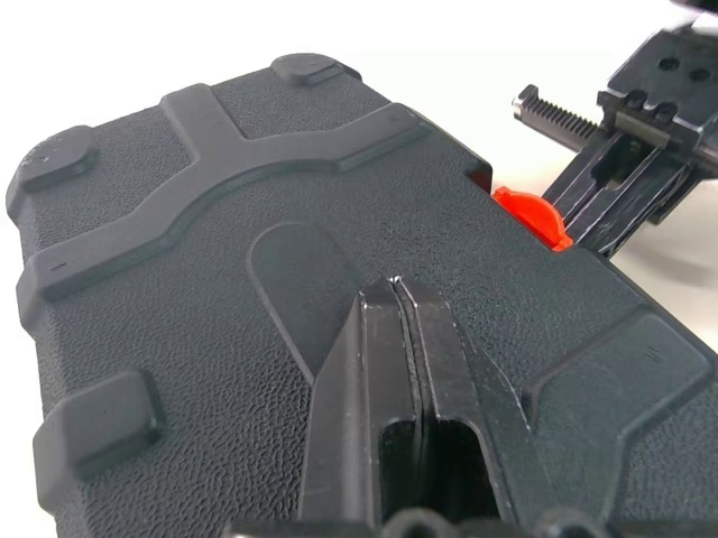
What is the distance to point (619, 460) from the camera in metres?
0.092

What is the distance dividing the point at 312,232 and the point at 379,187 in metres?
0.028

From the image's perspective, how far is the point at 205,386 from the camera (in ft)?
0.333

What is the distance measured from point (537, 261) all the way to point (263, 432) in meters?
0.084

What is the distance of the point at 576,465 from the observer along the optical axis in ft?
0.297

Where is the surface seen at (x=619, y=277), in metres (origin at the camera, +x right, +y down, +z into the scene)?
(0.071, 0.002, 0.120)

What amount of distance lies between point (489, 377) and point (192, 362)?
70mm

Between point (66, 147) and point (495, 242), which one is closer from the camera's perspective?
point (495, 242)

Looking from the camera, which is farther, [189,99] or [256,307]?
[189,99]

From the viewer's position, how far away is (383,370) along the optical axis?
64mm

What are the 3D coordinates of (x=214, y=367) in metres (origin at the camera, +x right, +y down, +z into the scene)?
(-0.033, 0.023, 0.105)

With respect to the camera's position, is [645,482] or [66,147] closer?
[645,482]

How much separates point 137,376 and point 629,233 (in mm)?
148

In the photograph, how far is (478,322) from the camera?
0.111m

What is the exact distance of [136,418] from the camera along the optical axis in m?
0.095

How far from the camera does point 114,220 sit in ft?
0.473

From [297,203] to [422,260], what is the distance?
4.4 cm

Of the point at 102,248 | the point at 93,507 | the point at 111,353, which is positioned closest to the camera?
the point at 93,507

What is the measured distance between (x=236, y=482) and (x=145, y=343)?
1.73 inches

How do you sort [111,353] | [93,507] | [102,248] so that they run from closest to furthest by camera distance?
[93,507] < [111,353] < [102,248]

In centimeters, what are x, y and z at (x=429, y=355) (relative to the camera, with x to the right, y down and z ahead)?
(1.1, 1.3, 6.9)

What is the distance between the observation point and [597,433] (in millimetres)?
94

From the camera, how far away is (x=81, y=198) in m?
0.155
